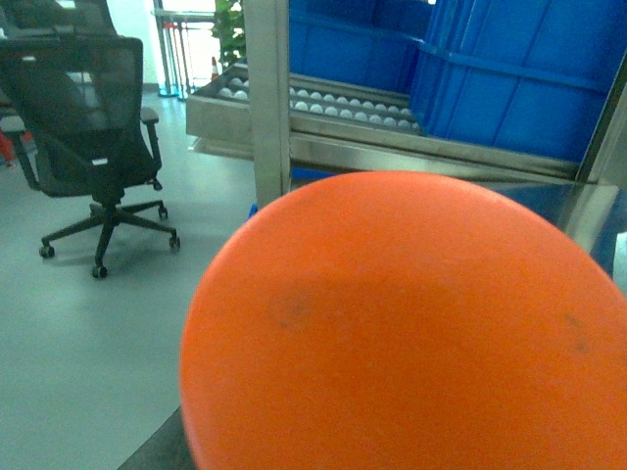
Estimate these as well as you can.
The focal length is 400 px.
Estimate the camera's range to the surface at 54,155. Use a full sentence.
Measured from the camera, the surface at 54,155 is 63.3 inches away.
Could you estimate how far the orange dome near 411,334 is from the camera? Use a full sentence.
From the lens, the orange dome near 411,334 is about 2.6 inches away.
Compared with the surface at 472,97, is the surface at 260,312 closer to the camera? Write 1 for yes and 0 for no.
1
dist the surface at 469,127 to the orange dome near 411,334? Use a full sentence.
The estimated distance from the orange dome near 411,334 to the surface at 469,127 is 32.6 inches.
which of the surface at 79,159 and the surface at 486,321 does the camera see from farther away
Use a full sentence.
Comparing the surface at 486,321 and the surface at 79,159, the more distant object is the surface at 79,159.
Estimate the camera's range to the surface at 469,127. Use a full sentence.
The surface at 469,127 appears at a camera distance of 31.6 inches.
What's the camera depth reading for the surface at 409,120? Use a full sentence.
The camera depth at the surface at 409,120 is 39.7 inches.
